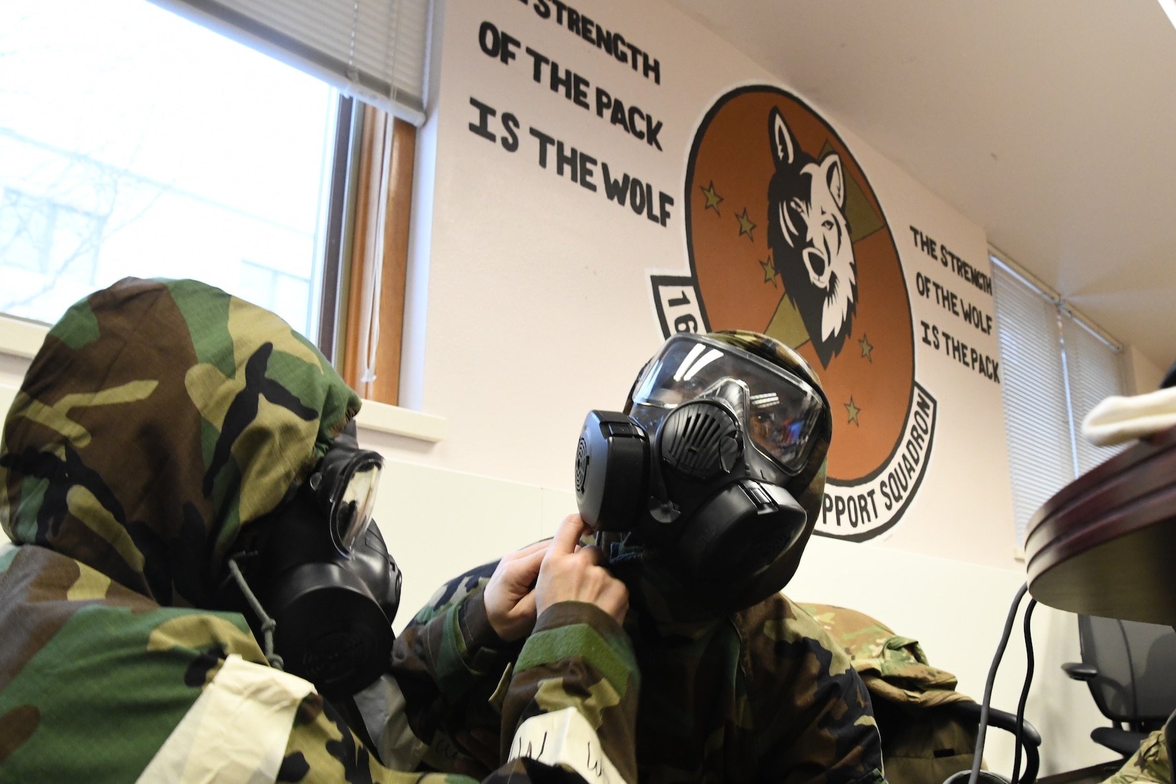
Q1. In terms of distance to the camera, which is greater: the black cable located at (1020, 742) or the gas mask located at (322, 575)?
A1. black cable

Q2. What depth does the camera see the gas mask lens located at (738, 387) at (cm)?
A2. 99.5

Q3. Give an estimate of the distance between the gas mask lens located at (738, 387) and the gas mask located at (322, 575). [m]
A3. 0.405

